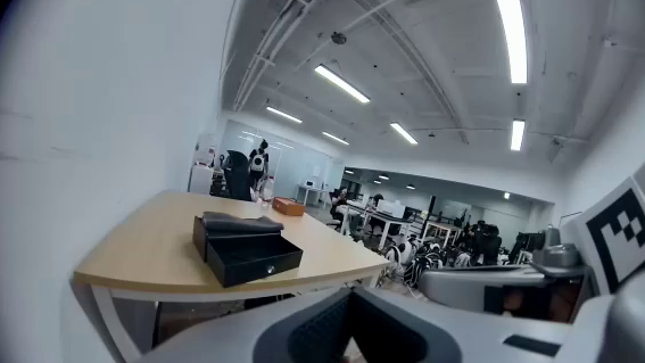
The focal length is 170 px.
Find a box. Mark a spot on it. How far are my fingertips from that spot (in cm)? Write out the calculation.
Where the fingertips would meet: pixel (359, 284), depth ~ 11.0 cm
Box: pixel (287, 206), depth ~ 113.1 cm
Forward = object depth - fingertip depth = 113.1 - 11.0 = 102.1 cm
Right of the fingertips ~ -42.3 cm
Down from the fingertips ~ -4.7 cm
Total distance = sqrt(forward**2 + right**2 + down**2) = sqrt(102.1**2 + (-42.3)**2 + (-4.7)**2) = 110.6 cm
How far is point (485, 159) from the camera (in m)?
4.153
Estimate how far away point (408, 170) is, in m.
5.196
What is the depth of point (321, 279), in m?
0.507
